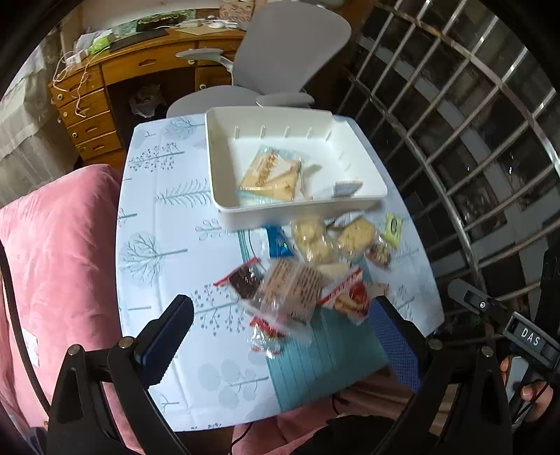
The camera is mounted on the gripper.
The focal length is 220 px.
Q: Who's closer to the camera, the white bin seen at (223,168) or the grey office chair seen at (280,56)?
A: the white bin
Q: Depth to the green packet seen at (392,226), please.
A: 44.0 cm
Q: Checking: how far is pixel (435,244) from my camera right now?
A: 56.3 cm
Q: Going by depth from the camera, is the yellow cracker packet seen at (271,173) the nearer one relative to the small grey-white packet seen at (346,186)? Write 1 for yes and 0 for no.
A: 0
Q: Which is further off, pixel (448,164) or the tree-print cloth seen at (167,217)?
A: pixel (448,164)
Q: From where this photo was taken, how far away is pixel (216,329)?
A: 30.0 cm
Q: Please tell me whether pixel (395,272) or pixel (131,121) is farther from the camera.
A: pixel (131,121)
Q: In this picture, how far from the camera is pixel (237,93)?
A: 83.3 cm
